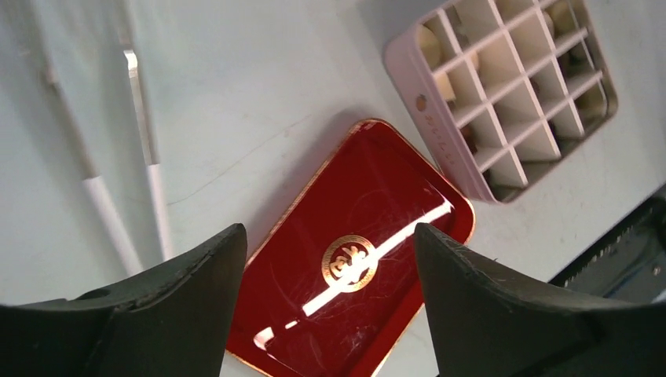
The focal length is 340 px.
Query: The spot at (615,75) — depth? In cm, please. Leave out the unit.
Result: 41.3
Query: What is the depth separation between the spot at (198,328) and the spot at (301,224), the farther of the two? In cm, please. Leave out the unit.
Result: 20.9
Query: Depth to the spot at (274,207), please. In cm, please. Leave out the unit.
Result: 29.8
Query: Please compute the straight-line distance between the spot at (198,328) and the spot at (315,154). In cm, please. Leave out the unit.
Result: 22.4
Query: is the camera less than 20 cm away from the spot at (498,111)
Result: Nope.
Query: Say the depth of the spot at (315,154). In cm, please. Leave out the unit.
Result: 30.6
